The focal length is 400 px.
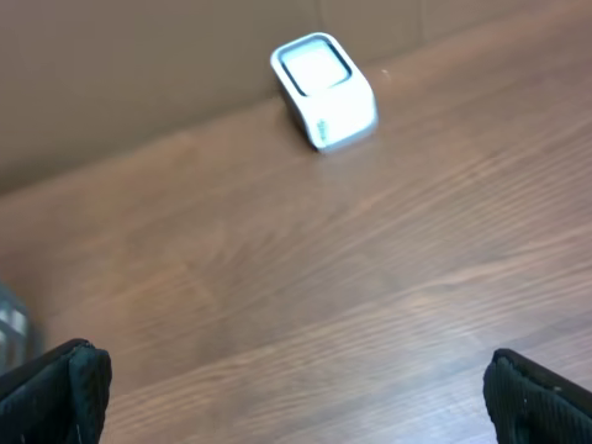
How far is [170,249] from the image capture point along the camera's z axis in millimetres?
458

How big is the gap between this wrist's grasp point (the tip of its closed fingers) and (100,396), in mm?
47

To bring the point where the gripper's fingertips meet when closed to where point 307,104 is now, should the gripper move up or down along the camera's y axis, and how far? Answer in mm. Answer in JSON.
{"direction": "up", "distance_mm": 172}

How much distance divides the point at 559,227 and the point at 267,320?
28.5 cm

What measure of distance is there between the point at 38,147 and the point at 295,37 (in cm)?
41.2

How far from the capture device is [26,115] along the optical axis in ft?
1.818

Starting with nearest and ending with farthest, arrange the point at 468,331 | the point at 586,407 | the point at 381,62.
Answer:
the point at 586,407 < the point at 468,331 < the point at 381,62

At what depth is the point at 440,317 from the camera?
1.120 feet

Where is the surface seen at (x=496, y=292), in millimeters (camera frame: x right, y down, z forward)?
(173, 61, 345)

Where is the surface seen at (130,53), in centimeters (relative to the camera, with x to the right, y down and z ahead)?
(-22.0, -22.3, 52.8)

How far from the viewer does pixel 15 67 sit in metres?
0.506

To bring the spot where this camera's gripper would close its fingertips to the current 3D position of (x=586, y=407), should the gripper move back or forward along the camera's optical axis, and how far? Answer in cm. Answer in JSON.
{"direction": "back", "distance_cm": 3.0}

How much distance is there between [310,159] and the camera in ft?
1.646

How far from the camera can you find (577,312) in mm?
320

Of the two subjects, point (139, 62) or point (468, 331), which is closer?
point (468, 331)

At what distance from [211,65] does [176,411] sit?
44.5 centimetres

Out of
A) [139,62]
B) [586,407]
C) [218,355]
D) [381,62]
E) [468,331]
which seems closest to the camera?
[586,407]

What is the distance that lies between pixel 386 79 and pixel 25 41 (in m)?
0.472

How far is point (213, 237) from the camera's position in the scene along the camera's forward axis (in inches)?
17.92

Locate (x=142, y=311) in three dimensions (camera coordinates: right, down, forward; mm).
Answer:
(-159, 93, 412)

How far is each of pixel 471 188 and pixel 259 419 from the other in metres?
0.306

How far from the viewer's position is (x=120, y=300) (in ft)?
1.401

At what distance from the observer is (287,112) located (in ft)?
1.886

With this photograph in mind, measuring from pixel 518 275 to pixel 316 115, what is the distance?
0.889 ft

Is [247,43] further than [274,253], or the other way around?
[247,43]

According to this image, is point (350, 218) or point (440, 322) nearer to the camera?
point (440, 322)

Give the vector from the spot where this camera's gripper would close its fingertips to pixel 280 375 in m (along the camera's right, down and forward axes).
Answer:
(-0.012, 0.097, 0.245)
